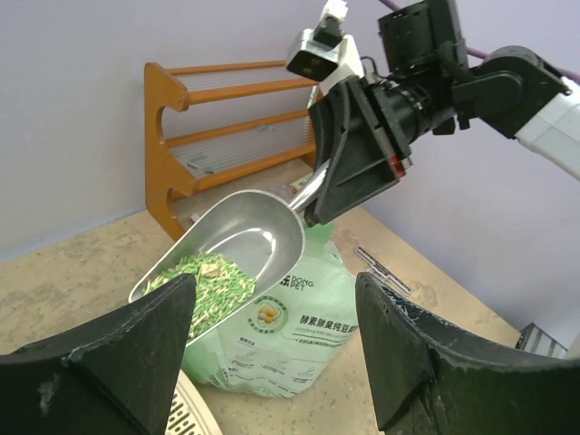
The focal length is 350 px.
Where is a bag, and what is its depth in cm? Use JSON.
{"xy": [273, 349], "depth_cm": 42.8}
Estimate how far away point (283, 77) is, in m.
0.708
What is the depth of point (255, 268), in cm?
29.4
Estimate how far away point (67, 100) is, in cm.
50.9
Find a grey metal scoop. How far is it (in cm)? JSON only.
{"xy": [250, 227], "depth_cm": 30.1}
